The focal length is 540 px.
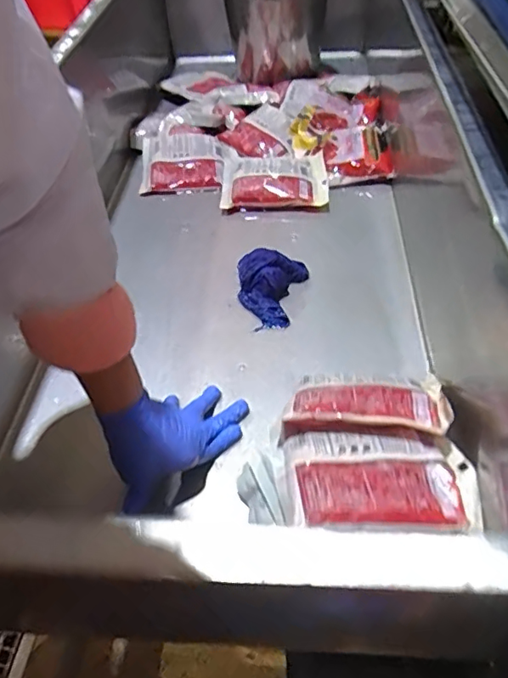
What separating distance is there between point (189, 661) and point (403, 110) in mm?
1038

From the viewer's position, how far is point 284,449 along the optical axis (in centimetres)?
47.8

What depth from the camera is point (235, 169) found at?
0.904 m

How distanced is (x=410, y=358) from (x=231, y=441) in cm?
22.9

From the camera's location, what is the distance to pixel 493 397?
0.484 meters

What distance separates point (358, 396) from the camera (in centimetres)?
48.3

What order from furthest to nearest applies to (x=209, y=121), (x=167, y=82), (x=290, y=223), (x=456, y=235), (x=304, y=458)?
(x=167, y=82) → (x=209, y=121) → (x=290, y=223) → (x=456, y=235) → (x=304, y=458)

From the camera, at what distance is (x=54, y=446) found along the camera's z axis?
0.574m

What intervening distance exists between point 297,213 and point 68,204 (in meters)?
0.507

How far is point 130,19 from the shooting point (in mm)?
1208

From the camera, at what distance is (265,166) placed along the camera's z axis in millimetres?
896

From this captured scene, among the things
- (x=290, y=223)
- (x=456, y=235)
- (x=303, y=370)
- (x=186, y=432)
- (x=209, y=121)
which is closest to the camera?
(x=186, y=432)

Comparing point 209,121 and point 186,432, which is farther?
point 209,121

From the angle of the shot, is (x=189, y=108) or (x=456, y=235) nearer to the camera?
(x=456, y=235)

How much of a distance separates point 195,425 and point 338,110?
2.353 feet

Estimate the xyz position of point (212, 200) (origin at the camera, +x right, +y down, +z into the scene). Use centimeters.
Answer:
(-6.6, -22.2, 86.4)

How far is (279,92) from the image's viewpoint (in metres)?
1.039

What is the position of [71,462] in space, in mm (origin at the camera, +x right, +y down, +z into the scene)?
(-195, 132, 573)

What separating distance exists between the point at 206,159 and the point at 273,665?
2.740ft

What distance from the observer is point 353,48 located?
1331 millimetres

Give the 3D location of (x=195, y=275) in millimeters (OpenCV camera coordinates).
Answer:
(-82, -89, 755)

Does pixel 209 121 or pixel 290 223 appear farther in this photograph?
pixel 209 121

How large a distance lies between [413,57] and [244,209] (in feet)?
2.019
